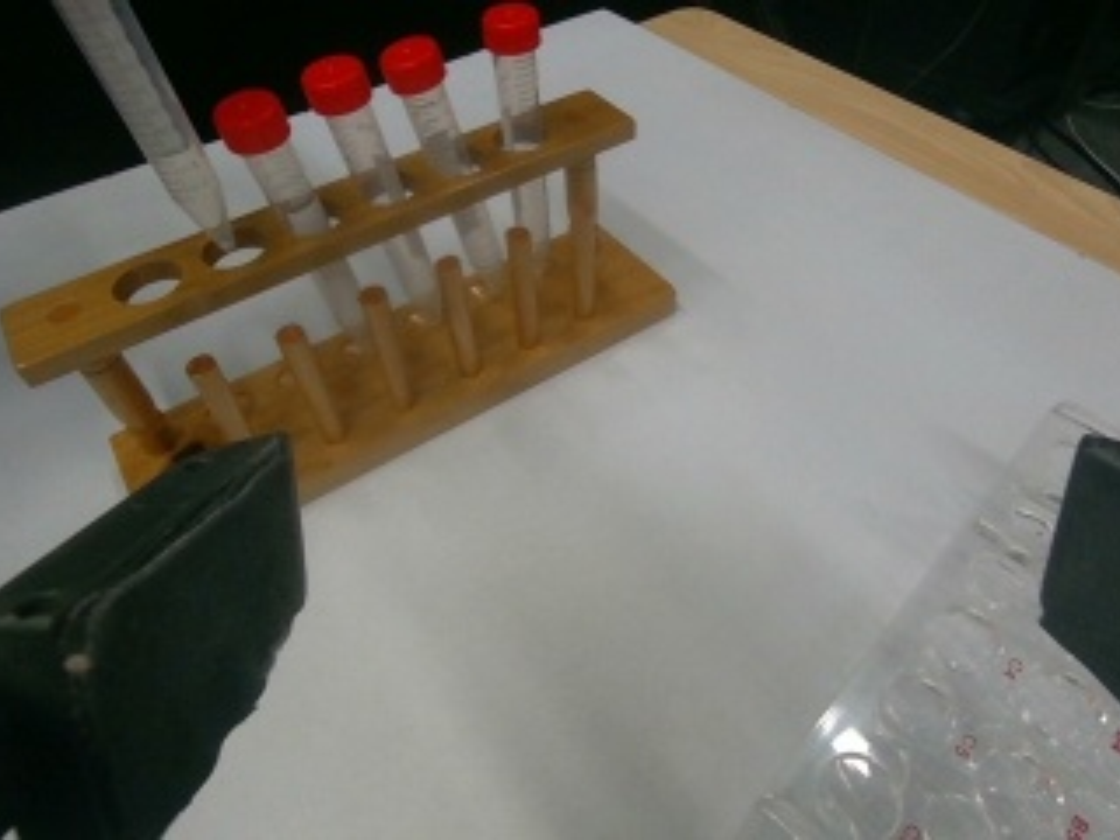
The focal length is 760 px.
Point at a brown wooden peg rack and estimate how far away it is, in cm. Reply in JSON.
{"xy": [362, 404], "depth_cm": 31.1}
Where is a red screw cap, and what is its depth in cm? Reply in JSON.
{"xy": [253, 124], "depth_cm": 23.3}
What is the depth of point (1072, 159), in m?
1.543
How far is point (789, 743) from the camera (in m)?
0.235
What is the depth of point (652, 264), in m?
0.389
